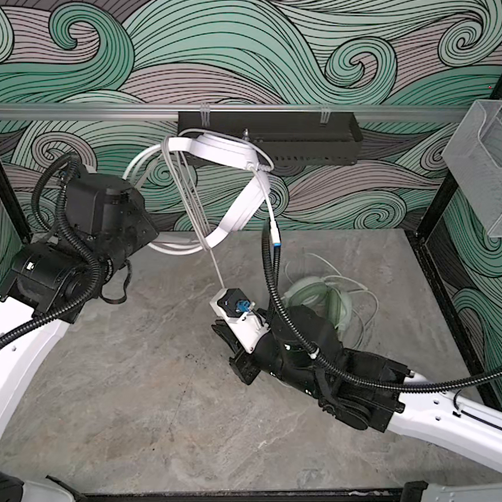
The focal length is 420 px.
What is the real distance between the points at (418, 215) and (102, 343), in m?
0.98
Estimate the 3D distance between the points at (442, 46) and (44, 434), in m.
1.17
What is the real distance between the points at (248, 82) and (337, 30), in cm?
20.7
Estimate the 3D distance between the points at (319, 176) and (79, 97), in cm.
65.0
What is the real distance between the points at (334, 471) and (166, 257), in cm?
67.7
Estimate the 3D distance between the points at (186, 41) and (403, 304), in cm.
82.7
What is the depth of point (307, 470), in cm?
82.0
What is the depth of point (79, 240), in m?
0.46
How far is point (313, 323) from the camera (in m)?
0.49
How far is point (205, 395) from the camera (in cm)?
91.9
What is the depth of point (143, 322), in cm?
104.8
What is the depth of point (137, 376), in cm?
95.3
